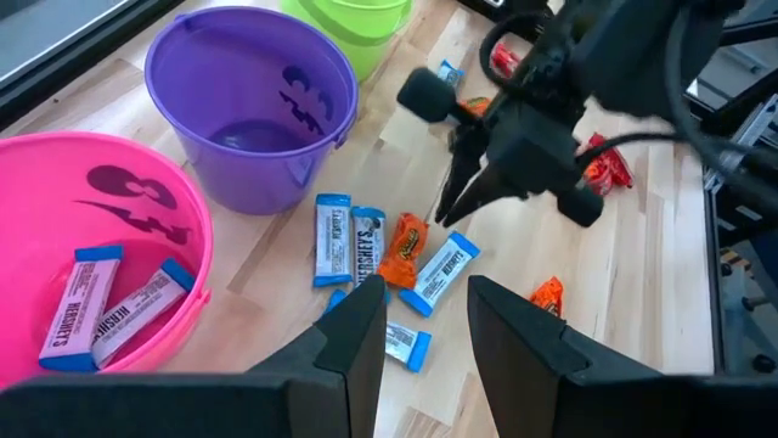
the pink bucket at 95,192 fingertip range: 0.264 metres
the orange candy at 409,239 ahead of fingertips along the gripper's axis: 0.249 metres
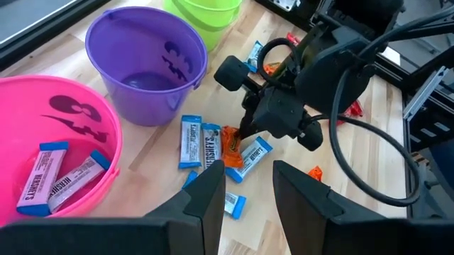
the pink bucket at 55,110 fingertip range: 0.267 metres
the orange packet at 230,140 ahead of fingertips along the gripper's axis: 0.257 metres
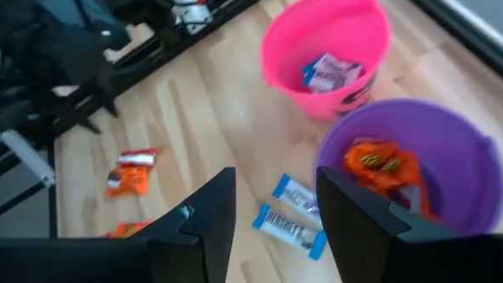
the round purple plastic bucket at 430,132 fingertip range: 0.234 metres
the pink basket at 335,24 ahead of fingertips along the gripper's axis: 0.307 metres
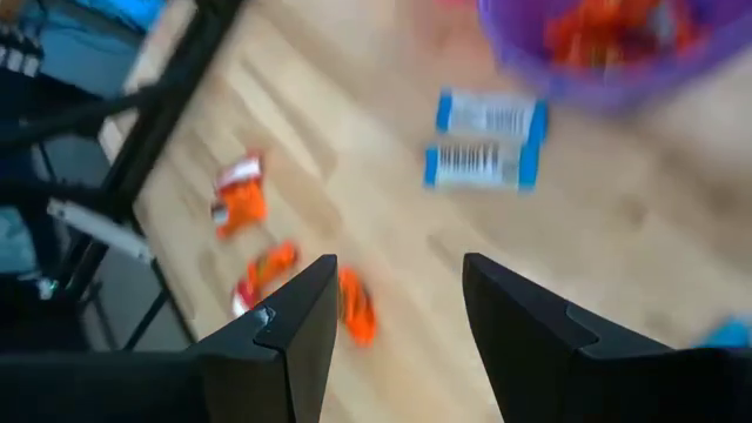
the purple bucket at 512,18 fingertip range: 0.220 metres
